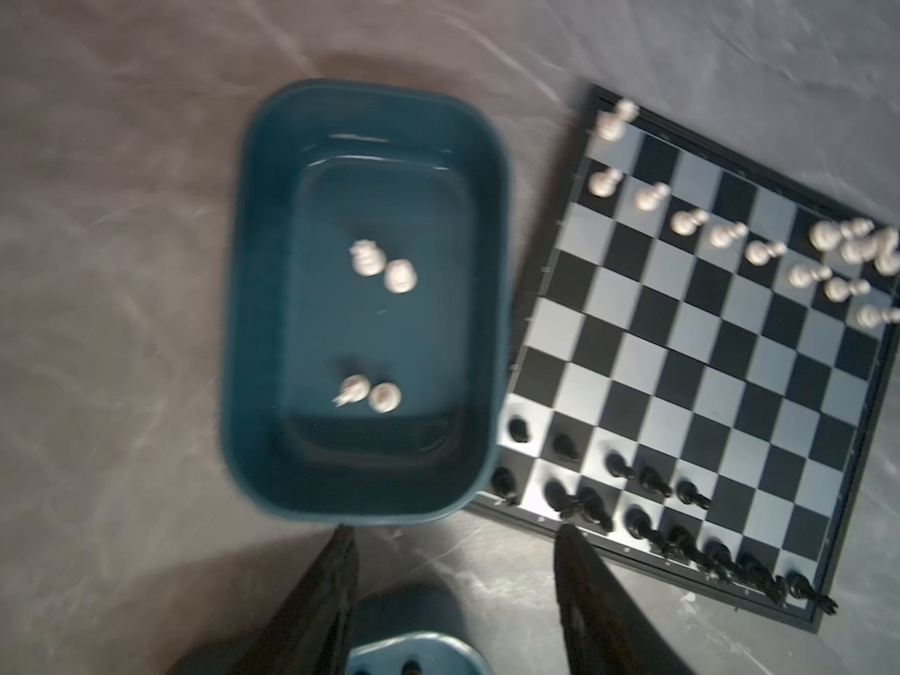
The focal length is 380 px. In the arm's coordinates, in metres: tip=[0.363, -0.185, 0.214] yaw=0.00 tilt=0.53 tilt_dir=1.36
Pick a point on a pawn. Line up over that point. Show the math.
Pawn: pixel (761, 251)
Going straight down, the gripper lands at: (422, 417)
Error right in the image ≈ 0.266 m
Error up in the image ≈ 0.119 m
Image right, in the arm's axes = (cos(yaw), sin(yaw)) = (cos(0.00), sin(0.00)) = (1.000, 0.000)
Image up, in the arm's axes = (-sin(yaw), cos(yaw)) = (0.000, 1.000)
Move = error right × image right + error up × image up = 0.266 × (1.000, 0.000) + 0.119 × (0.000, 1.000) = (0.266, 0.119) m
Target = tip + move = (0.363, -0.185) + (0.266, 0.119) = (0.629, -0.066) m
Length of the move = √(0.266² + 0.119²) = 0.291 m
Lined up to begin with (within 0.02 m)? 0.291 ≥ 0.02, so no
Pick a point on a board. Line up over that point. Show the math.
Board: pixel (702, 369)
Going straight down, the gripper lands at: (422, 417)
Error right in the image ≈ 0.218 m
Error up in the image ≈ 0.033 m
Image right, in the arm's axes = (cos(yaw), sin(yaw)) = (cos(0.00), sin(0.00)) = (1.000, 0.000)
Image up, in the arm's axes = (-sin(yaw), cos(yaw)) = (0.000, 1.000)
Move = error right × image right + error up × image up = 0.218 × (1.000, 0.000) + 0.033 × (0.000, 1.000) = (0.218, 0.033) m
Target = tip + move = (0.363, -0.185) + (0.218, 0.033) = (0.581, -0.152) m
Length of the move = √(0.218² + 0.033²) = 0.220 m
Lined up to begin with (within 0.02 m)? 0.220 ≥ 0.02, so no
